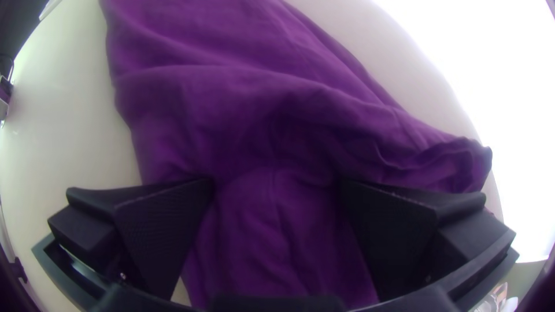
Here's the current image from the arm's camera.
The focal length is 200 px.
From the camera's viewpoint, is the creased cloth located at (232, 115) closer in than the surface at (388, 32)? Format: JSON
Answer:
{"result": true}
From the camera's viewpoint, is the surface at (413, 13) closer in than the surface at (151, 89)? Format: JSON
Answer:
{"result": false}
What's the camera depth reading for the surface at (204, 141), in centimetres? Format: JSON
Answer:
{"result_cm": 9.6}
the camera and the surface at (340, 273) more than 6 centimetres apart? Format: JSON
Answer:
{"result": true}
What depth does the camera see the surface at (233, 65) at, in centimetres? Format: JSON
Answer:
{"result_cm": 10.7}
